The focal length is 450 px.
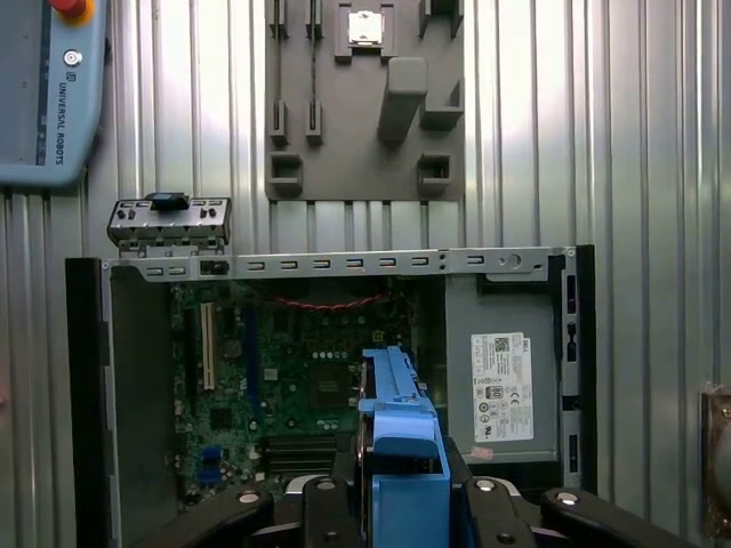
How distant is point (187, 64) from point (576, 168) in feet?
1.387

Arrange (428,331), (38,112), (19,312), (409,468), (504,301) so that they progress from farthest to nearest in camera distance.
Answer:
(19,312)
(38,112)
(428,331)
(504,301)
(409,468)

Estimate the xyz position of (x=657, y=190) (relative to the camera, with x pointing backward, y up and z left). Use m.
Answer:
(-0.479, 0.096, -0.312)

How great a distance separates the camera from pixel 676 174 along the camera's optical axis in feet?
1.574

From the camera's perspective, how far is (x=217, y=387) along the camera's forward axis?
0.456 metres

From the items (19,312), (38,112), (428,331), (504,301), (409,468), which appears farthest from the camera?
(19,312)

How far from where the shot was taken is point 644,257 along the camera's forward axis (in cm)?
48.0

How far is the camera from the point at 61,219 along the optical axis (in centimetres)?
46.6

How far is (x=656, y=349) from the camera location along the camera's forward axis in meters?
0.481

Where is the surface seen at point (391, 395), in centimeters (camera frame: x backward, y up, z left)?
(-16.0, -4.1, -0.9)

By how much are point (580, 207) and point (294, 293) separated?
33.4cm

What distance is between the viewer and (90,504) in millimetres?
302

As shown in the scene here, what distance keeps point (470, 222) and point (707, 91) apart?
0.964 ft

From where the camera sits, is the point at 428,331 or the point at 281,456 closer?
the point at 428,331

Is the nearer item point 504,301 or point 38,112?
point 504,301

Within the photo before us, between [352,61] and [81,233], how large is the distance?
0.333 m

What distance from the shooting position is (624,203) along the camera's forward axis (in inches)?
18.85

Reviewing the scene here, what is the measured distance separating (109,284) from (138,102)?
0.841ft

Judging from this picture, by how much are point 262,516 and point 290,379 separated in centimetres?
36.7

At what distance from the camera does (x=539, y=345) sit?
32.0 centimetres

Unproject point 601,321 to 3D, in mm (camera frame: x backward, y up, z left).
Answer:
(-480, -44, -252)

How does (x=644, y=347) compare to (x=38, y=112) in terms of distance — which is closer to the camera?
(x=38, y=112)

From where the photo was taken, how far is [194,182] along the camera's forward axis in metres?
0.470
